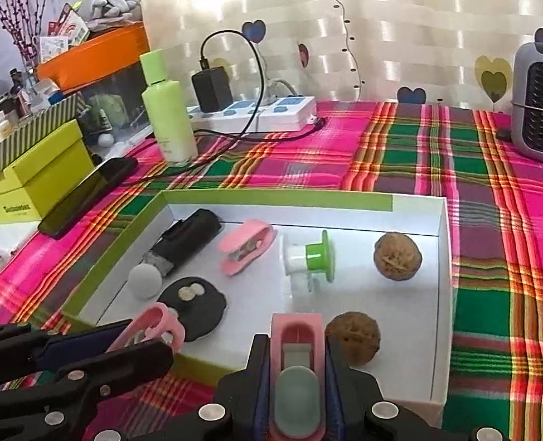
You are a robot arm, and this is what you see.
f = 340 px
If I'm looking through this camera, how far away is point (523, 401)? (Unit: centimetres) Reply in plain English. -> About 12.3 centimeters.
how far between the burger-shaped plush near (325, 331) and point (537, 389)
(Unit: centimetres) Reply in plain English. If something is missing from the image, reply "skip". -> skip
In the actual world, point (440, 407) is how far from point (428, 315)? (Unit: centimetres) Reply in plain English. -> I'd say 7.8 centimeters.
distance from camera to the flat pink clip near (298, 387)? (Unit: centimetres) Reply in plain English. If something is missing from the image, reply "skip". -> Around 9.6 centimeters.
